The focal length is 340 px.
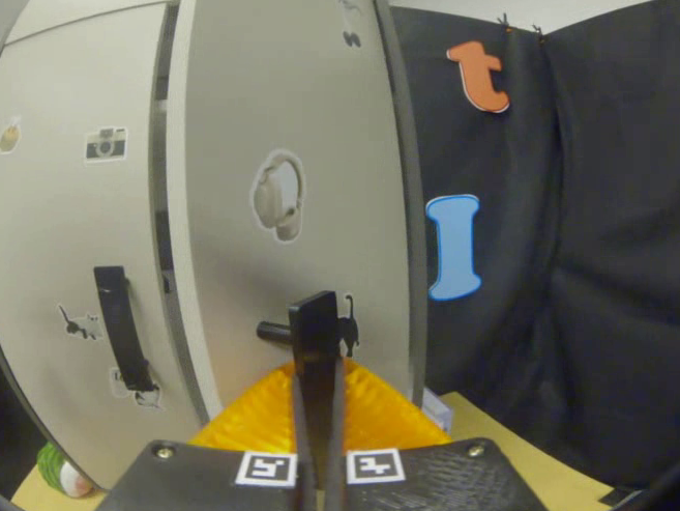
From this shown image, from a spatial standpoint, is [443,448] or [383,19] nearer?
[443,448]

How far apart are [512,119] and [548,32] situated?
0.555 meters

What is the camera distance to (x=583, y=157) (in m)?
0.798

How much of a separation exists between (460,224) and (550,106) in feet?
1.932

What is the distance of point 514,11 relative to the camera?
0.906 metres

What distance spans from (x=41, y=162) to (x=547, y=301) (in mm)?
1313

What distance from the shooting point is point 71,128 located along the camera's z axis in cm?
22.3

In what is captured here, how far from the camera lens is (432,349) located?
0.925 m

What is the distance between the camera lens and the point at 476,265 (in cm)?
89.0

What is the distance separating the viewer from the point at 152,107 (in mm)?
250

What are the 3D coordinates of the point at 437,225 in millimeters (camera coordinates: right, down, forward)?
(258, -86, 845)

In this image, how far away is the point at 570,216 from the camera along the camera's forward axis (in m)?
0.877

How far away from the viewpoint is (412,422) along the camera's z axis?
3.77 inches

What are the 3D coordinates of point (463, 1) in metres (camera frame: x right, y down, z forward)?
(0.730, -1.558, 1.221)

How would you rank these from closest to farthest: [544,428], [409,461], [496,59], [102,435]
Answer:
[409,461]
[102,435]
[496,59]
[544,428]

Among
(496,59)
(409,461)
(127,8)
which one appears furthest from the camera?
(496,59)

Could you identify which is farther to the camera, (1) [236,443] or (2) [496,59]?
(2) [496,59]

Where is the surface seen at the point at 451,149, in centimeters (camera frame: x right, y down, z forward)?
(30.8, -31.7, 82.0)

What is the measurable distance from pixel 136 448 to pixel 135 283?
0.283m

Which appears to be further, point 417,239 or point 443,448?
point 417,239

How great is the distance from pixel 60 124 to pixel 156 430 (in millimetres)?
410

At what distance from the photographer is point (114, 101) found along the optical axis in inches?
9.22

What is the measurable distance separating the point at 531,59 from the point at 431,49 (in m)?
0.407
